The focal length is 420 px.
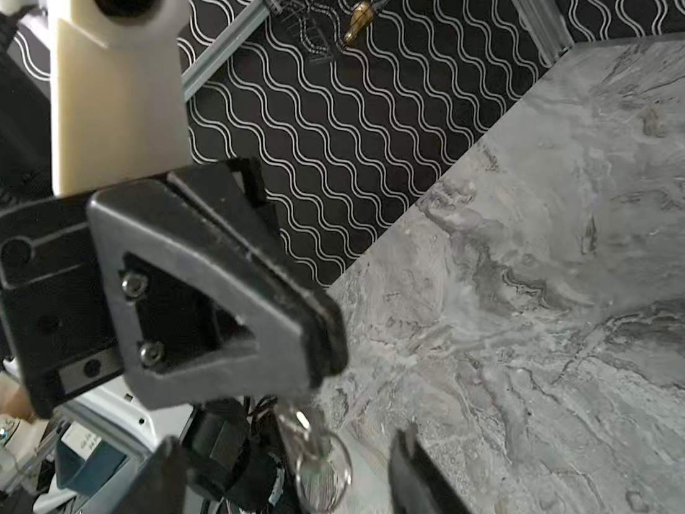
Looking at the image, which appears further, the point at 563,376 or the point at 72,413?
the point at 72,413

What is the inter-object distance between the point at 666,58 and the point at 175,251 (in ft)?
2.308

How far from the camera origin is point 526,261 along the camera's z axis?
511 millimetres

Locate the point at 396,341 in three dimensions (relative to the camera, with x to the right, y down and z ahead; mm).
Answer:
(64, 99, 559)

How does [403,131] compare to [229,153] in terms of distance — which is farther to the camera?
[403,131]

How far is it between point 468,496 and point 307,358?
372 millimetres

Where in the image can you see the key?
(302,428)

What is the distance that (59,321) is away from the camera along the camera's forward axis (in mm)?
119

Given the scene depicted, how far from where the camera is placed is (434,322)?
54.1 centimetres

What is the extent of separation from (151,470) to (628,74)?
2.380 ft

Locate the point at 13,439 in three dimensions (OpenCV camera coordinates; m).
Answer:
(-0.922, 0.478, 1.092)

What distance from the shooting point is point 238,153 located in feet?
2.178

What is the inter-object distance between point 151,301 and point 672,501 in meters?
0.363

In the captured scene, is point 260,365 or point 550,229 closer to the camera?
point 260,365

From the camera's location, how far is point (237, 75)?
24.47 inches

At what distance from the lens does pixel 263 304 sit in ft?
0.286

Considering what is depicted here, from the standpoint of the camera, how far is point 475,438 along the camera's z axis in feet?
1.385

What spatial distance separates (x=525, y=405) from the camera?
1.357ft
